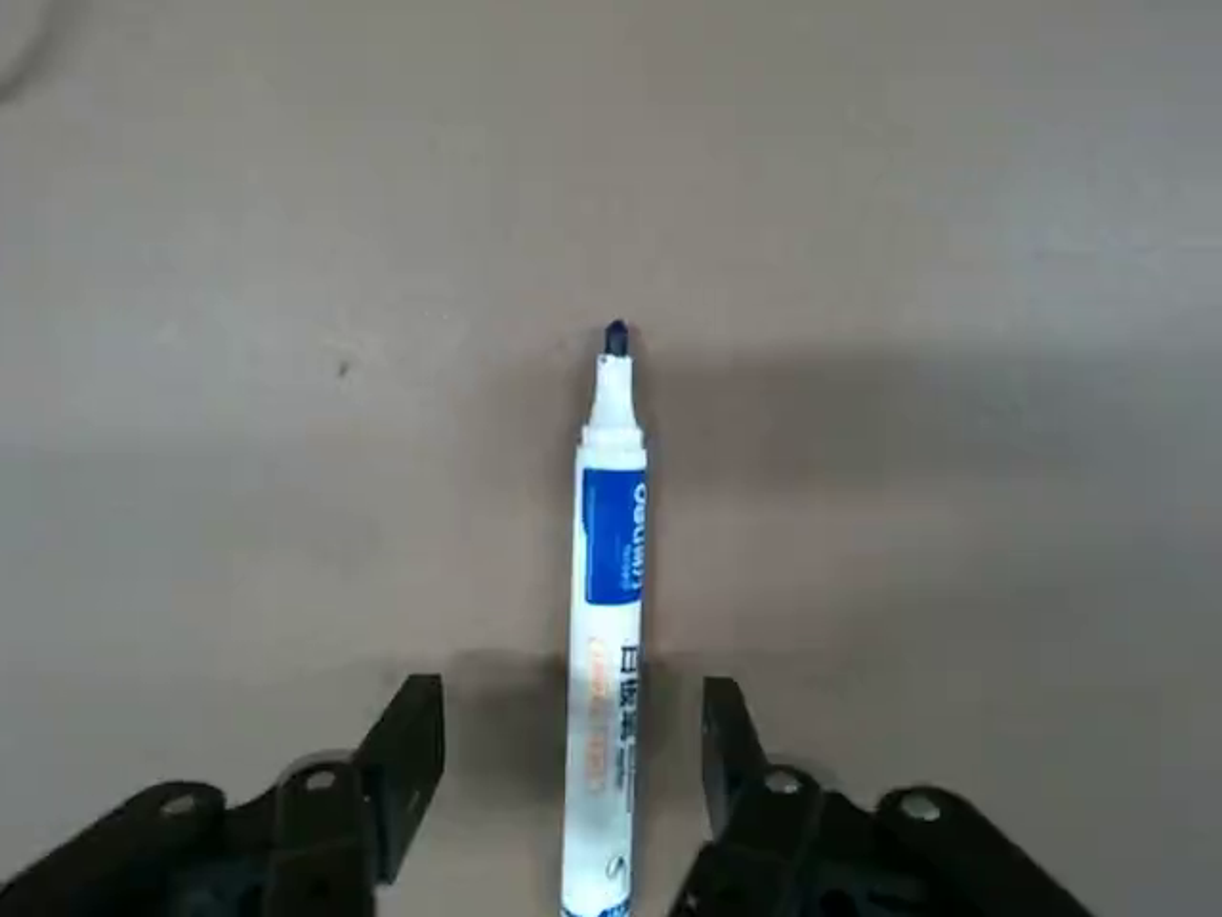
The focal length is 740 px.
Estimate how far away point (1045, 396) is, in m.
0.160
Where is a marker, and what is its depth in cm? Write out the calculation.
Position in the image: (608, 612)
Edges: (570, 618), (643, 620)
Apparent span = √((643 - 570)² + (620 - 618)²) = 73 px
Actual span ≈ 1.5 cm
Depth = focal length · actual span / apparent span = 740 · 1.5 / 73 = 15.2 cm
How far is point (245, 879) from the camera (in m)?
0.095
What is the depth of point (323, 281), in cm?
16.1
